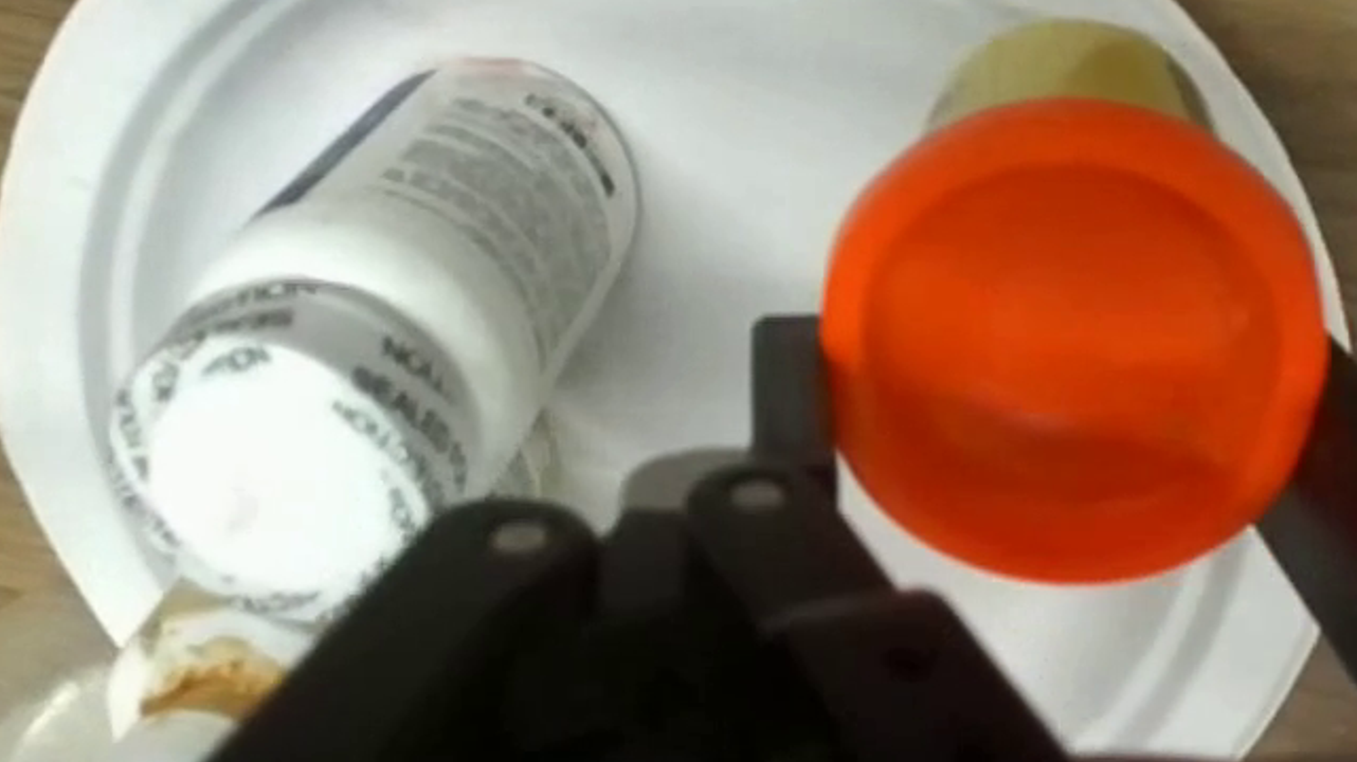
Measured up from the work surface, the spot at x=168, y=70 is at 0.8 inches.
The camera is 8.9 inches above the work surface.
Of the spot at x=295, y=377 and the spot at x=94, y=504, the spot at x=295, y=377 is higher.
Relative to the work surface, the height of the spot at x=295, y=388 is 3.4 inches.
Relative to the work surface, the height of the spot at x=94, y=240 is 0.8 inches.
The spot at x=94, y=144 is 0.8 inches above the work surface.
